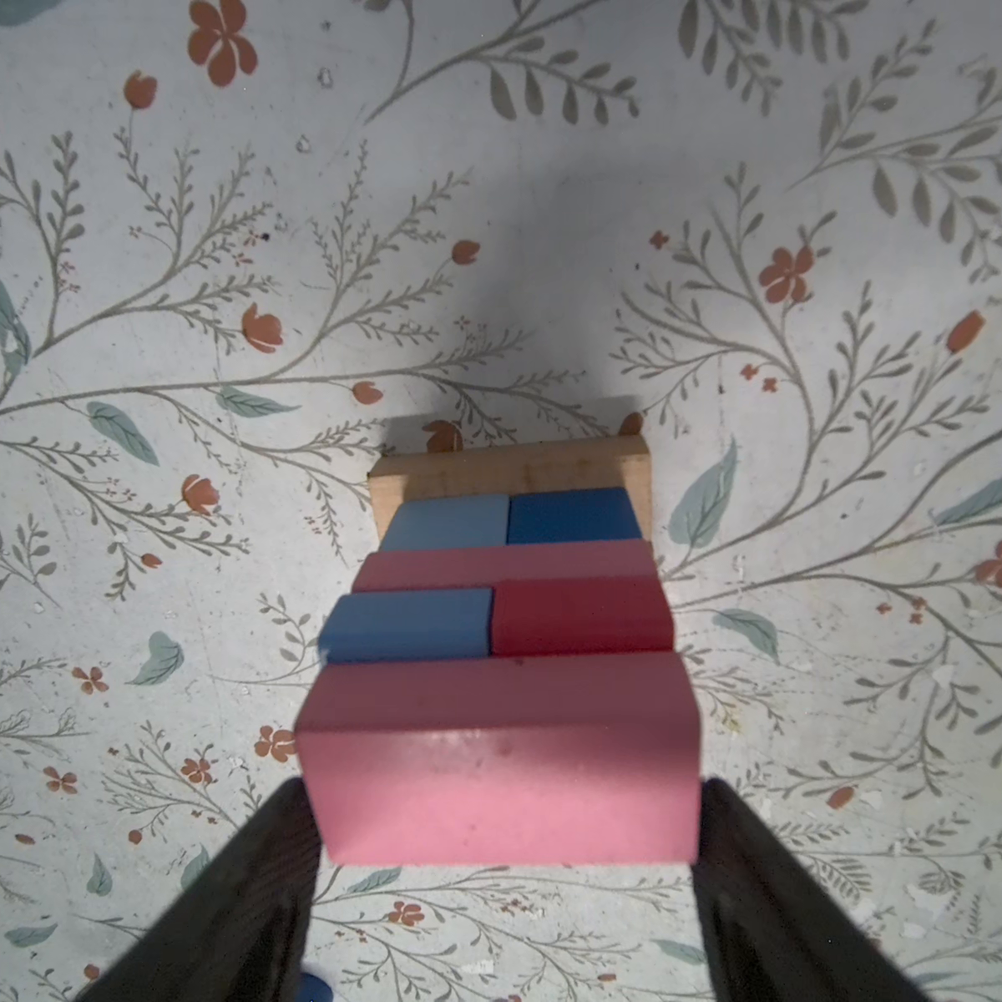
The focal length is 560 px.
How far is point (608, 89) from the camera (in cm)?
12.8
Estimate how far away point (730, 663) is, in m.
0.183
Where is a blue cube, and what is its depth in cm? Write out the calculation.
Position in the image: (565, 516)
Endpoints: (507, 519), (634, 512)
Size in pixels = sqrt((634 - 507)^2 + (519 - 512)^2) = 127 px
Real size ≈ 3.0 cm
Depth = focal length * real size / size in pixels = 560 * 3.0 / 127 = 13.2 cm
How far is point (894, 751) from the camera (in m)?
0.192
